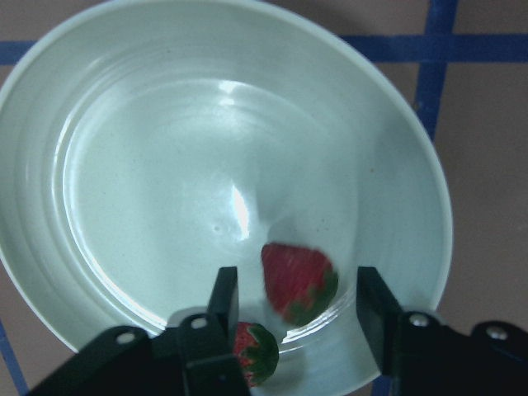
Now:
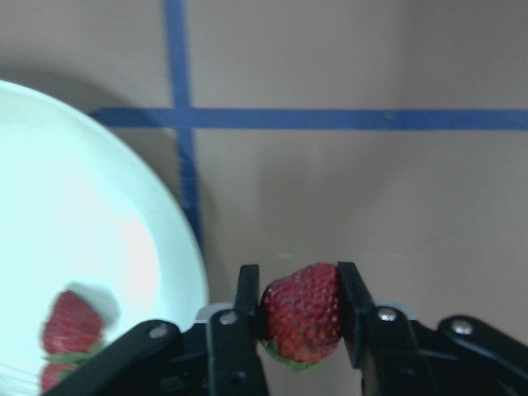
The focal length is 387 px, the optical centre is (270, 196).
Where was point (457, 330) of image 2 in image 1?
on the gripper
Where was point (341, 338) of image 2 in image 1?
on the gripper
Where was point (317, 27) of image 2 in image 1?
out of view
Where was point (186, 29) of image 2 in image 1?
out of view
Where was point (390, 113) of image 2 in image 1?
out of view
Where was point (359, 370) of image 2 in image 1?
on the gripper
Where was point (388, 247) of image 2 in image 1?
out of view
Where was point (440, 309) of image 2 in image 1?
out of view
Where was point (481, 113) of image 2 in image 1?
out of view
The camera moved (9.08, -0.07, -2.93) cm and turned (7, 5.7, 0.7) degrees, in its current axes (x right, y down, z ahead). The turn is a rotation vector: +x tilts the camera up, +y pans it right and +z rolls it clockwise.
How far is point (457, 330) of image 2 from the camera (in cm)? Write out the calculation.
Same point in image 1: it moves with the camera, so can't triangulate
Depth ≈ 9.9 cm
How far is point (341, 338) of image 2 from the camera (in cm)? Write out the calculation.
Same point in image 1: it moves with the camera, so can't triangulate
Depth ≈ 10.3 cm
